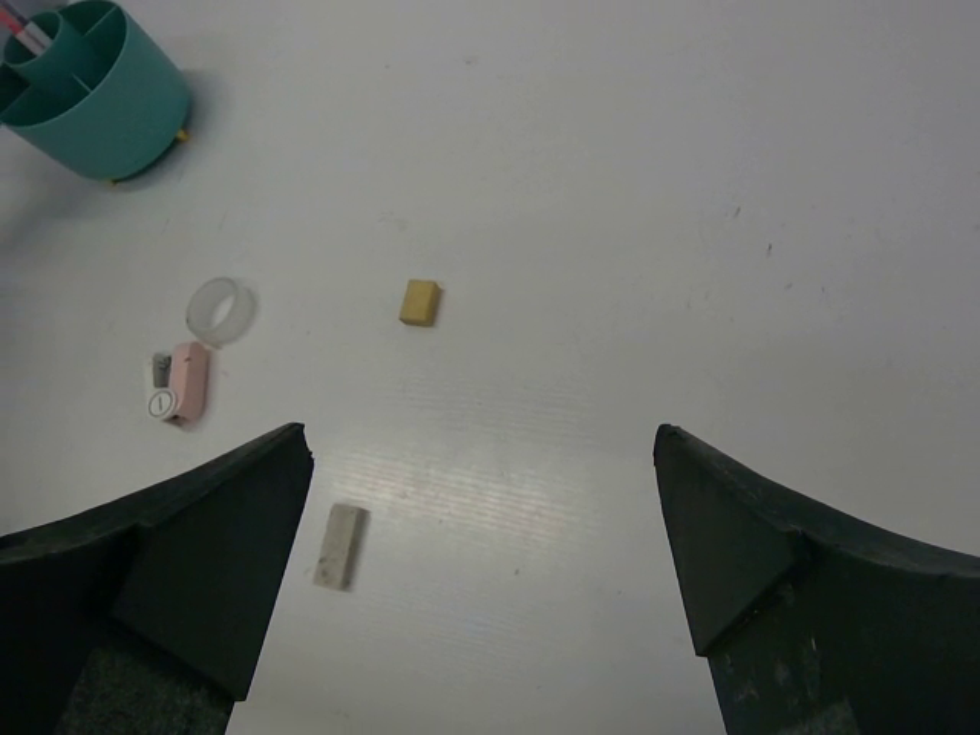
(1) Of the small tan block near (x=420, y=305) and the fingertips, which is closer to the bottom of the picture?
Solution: The fingertips are closer to the bottom edge than the small tan block near (x=420, y=305).
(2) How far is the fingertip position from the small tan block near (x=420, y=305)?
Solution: 11.9 inches away.
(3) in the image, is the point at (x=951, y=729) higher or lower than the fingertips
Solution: The point at (x=951, y=729) is lower in the image.
